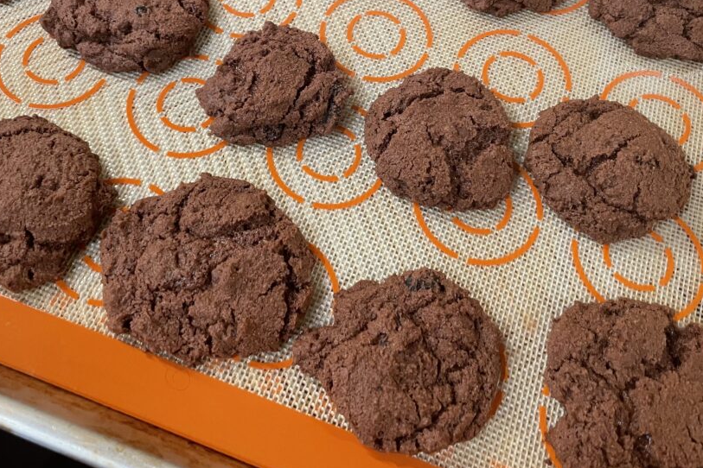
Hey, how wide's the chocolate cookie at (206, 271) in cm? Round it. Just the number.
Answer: 7
